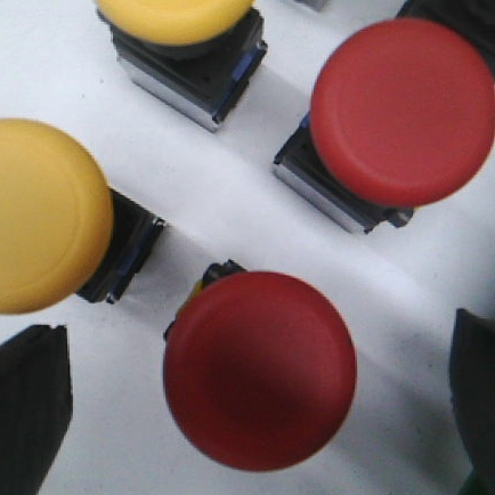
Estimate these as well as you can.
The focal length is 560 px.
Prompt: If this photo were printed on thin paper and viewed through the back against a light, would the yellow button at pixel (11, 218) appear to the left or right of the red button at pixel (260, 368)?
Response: Right.

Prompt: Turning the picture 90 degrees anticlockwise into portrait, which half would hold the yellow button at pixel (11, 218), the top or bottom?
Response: Bottom.

